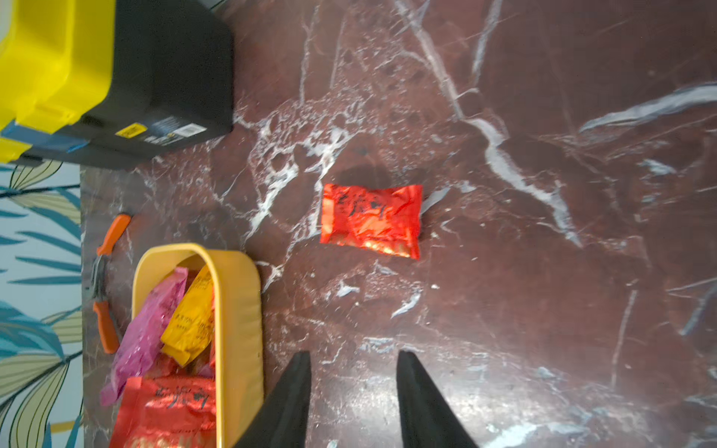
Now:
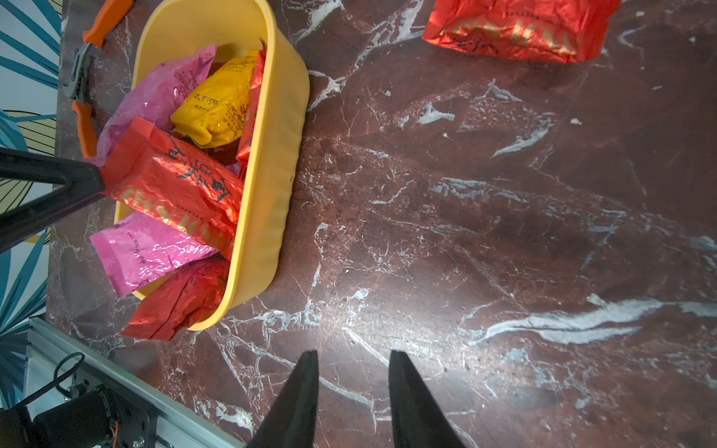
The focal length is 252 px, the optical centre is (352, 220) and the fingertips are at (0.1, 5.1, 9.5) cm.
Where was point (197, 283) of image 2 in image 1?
out of view
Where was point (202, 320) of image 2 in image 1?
out of view
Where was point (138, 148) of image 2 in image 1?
[135, 401]
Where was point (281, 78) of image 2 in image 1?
[230, 293]
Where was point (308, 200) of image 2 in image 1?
[277, 365]
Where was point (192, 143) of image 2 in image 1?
[175, 365]
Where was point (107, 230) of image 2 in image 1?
out of view
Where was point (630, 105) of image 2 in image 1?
[463, 272]
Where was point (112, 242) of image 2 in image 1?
out of view
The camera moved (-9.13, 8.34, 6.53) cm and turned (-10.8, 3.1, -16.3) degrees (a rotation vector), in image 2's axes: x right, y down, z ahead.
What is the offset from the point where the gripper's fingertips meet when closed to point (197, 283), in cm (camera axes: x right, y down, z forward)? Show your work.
Match in image 1: out of view, so can't triangulate
Depth by eye ≈ 19.3 cm
Right of the camera ≈ -11.8 cm
Down from the camera ≈ 4.5 cm
Offset = (right, down, depth) - fingertips = (-11.8, 4.5, 19.3) - (0.1, 5.1, 9.5) = (-11.9, -0.6, 9.8) cm
If I closed now, would that point be between the fingertips? no
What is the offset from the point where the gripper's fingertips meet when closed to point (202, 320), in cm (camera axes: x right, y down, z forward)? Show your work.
Match in image 1: out of view, so can't triangulate
Depth by eye ≈ 19.1 cm
Right of the camera ≈ -11.3 cm
Down from the camera ≈ 7.1 cm
Offset = (right, down, depth) - fingertips = (-11.3, 7.1, 19.1) - (0.1, 5.1, 9.5) = (-11.4, 2.0, 9.6) cm
If I closed now, would that point be between the fingertips? no
